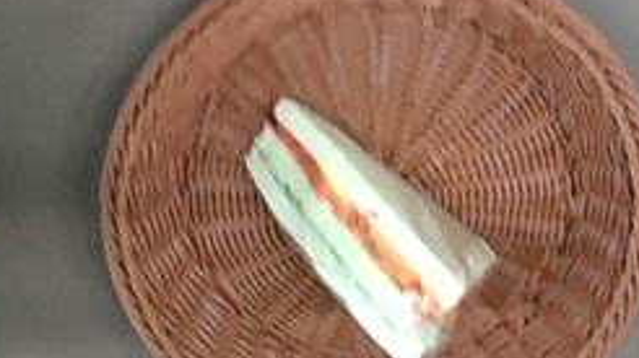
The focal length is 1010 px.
Which is the shorter object by length in real life, the sandwich or the basket near 468,76?
=> sandwich
To get to the sandwich, what vertical direction in the photo does the basket near 468,76 need to move in?
=> down
Without touching the camera, which way should the basket near 468,76 be moved sideways so that it's centred horizontally in the frame?
=> left
